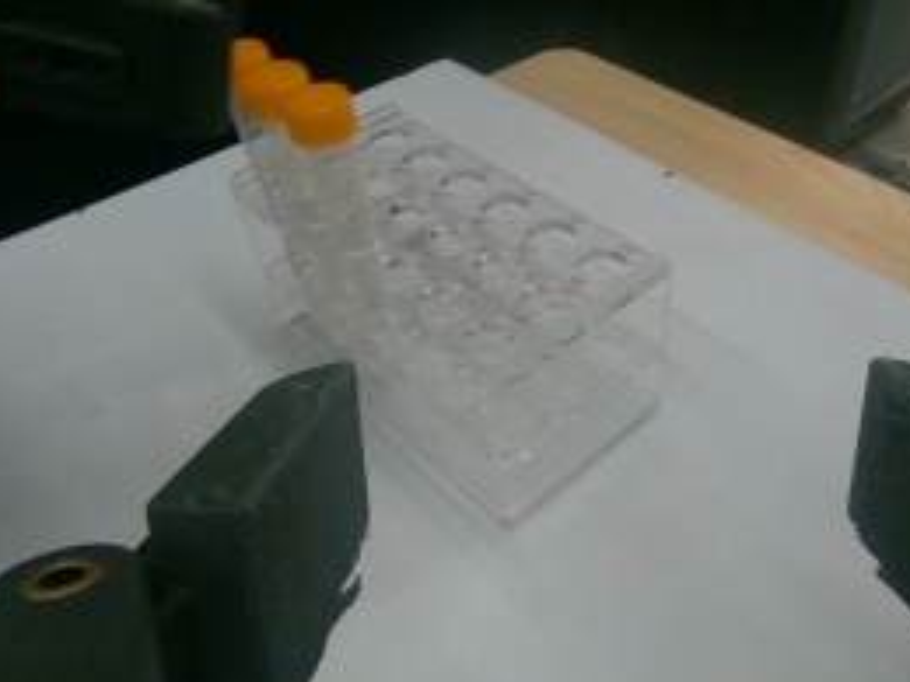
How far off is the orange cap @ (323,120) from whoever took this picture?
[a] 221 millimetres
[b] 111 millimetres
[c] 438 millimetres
[a] 221 millimetres
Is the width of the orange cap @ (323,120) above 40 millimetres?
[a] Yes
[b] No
[b] No
